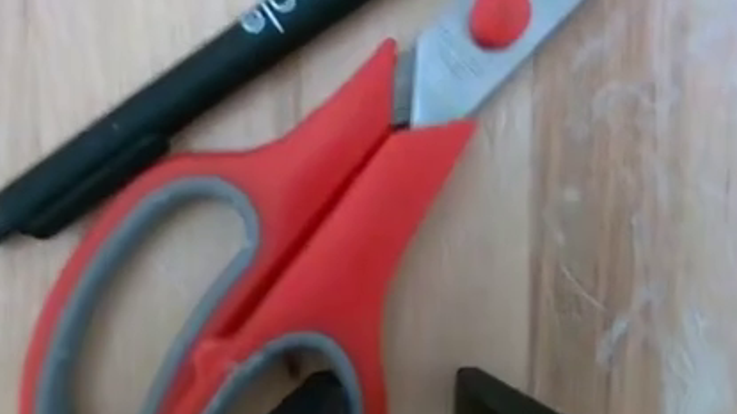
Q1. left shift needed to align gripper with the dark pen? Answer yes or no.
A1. yes

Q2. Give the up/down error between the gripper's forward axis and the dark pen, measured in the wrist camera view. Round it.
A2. up 4 cm

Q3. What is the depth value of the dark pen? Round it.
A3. 10 cm

